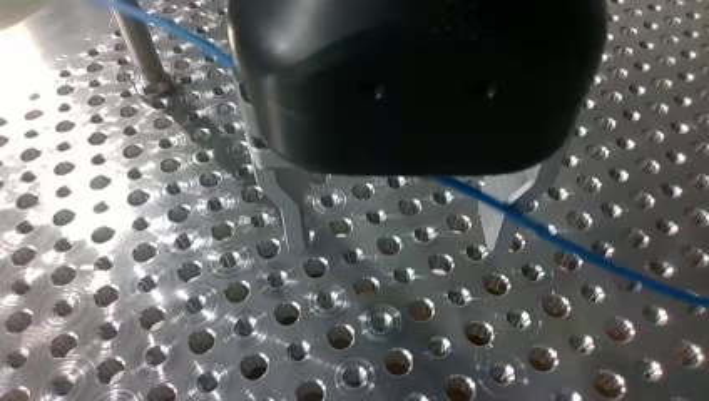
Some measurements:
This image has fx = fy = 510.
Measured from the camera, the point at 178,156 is 22 cm away.
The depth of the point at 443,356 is 16 cm.
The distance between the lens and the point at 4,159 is 22 cm.
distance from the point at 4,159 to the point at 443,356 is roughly 20 cm
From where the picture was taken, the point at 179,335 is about 17 cm away.
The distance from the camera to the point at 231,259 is 19 cm.
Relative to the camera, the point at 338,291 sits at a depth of 18 cm.
